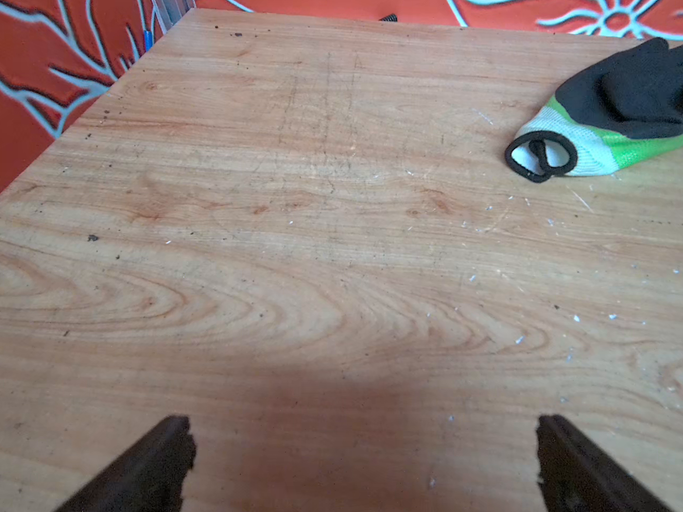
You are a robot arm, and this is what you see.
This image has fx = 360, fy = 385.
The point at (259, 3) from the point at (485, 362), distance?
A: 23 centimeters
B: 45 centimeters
B
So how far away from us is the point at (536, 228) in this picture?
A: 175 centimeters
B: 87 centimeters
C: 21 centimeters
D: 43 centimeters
C
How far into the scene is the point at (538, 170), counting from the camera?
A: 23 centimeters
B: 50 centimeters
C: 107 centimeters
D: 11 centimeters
A
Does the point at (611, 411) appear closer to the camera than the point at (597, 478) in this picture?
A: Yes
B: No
B
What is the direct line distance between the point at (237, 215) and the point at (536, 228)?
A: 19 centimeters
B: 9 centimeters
A
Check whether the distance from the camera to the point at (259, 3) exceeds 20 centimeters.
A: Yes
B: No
A
